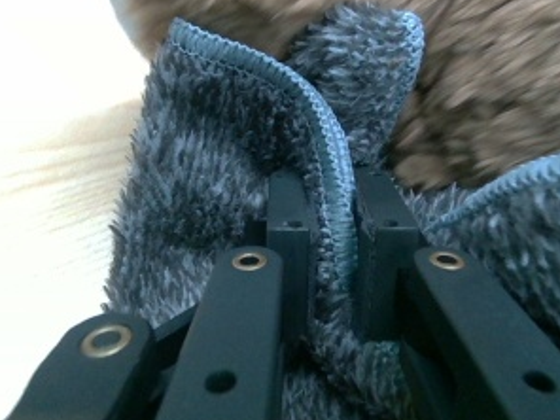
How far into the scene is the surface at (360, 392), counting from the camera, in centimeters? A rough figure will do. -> 8cm or so.
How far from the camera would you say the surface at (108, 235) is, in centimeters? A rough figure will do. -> Roughly 15cm from the viewpoint.
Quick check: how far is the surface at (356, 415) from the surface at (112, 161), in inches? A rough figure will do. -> ~5in
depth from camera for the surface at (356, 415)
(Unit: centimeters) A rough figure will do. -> Close to 9cm.
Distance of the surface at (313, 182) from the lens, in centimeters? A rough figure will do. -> 10cm or so.
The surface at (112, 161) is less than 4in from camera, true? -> no
